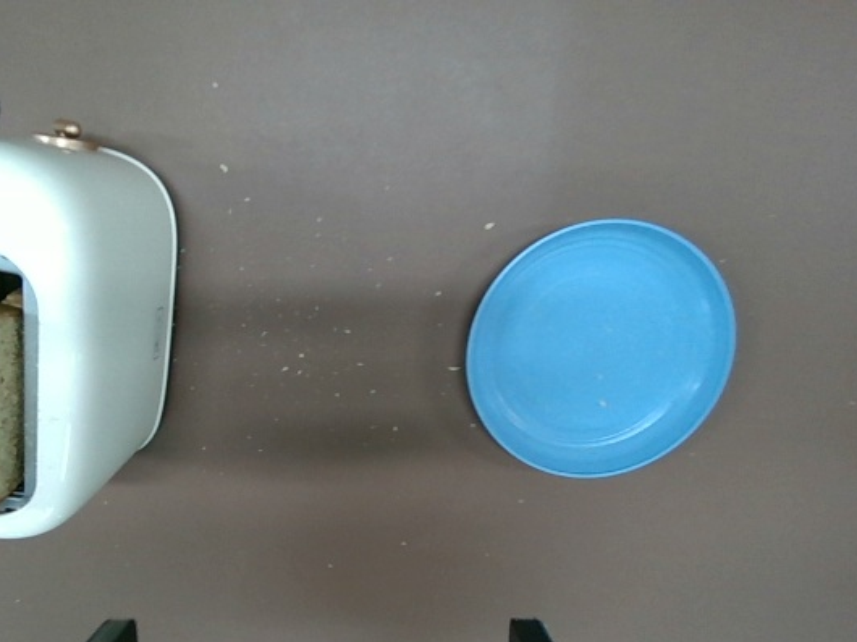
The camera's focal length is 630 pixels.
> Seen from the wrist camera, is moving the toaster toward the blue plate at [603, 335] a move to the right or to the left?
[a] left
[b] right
b
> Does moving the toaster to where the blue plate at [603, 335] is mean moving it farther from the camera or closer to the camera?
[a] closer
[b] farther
b
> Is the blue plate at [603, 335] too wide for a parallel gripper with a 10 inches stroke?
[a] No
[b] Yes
a
